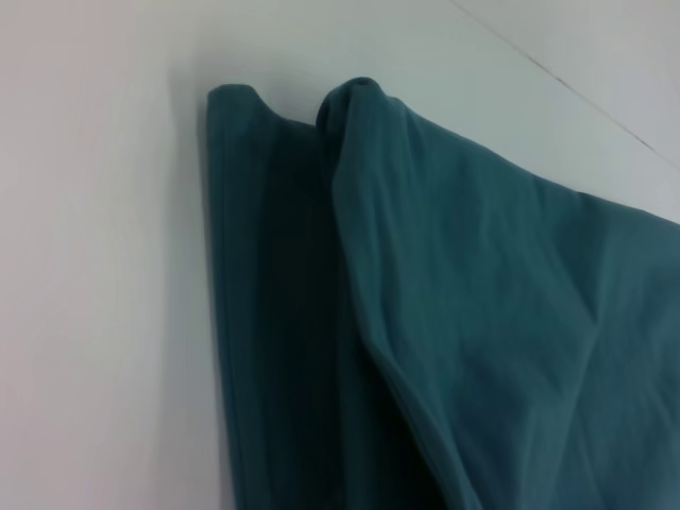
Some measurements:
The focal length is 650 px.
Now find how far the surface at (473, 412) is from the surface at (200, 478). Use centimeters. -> 11.4 centimeters
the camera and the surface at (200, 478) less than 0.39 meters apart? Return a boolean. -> True
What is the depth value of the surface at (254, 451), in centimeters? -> 20.1 centimeters
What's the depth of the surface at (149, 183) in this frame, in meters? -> 0.211 meters
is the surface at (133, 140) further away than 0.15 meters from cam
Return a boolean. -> True
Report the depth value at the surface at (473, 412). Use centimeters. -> 25.5 centimeters
